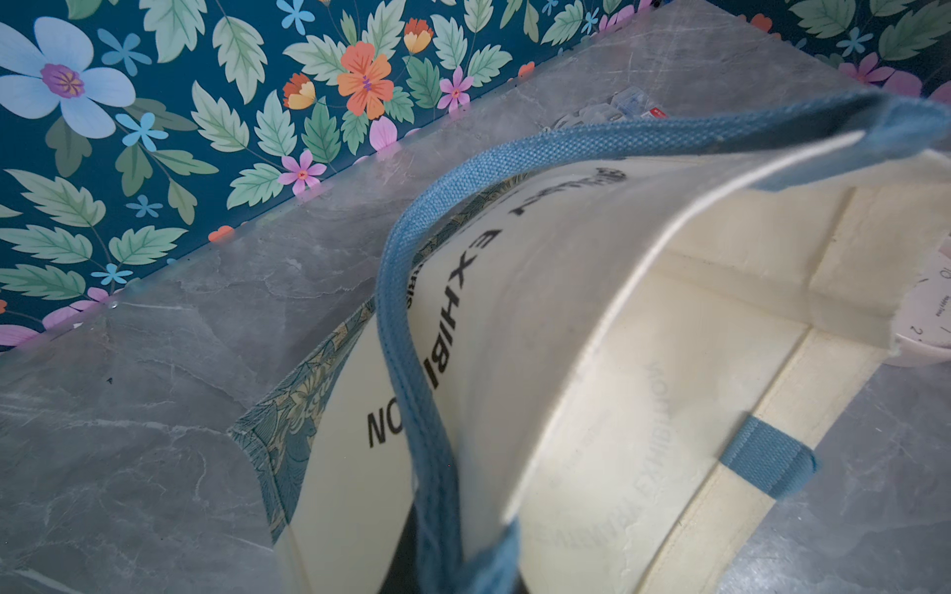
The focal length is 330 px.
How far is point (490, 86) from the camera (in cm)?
51.0
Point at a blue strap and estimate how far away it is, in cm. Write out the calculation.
Location: (770, 461)
Edges: (754, 485), (788, 435)
Size in pixels = √((788 - 754)² + (485 - 435)²) = 60 px
True size ≈ 3.7 cm
Distance from the camera = focal length × true size / size in pixels = 330 × 3.7 / 60 = 20.4 cm
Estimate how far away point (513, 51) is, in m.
0.49
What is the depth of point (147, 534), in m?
0.30
